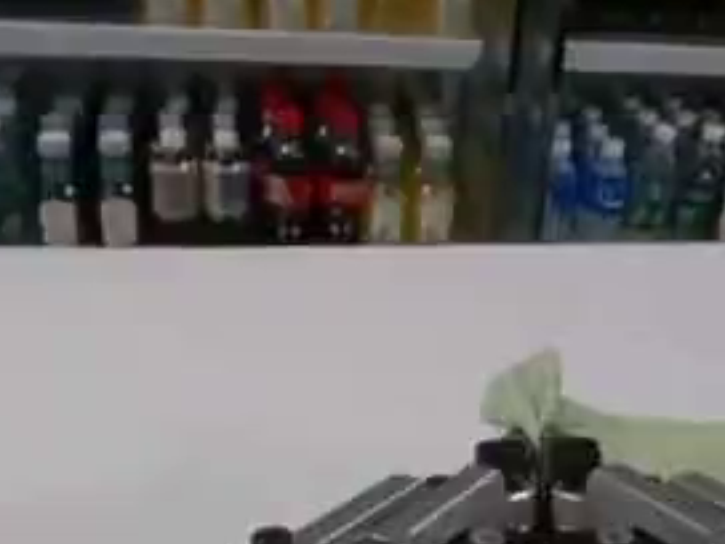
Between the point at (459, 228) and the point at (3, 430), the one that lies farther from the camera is the point at (459, 228).
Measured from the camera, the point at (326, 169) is 48.4 in away.
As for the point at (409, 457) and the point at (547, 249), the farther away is the point at (547, 249).
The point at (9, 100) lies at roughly 48.4 in from the camera.
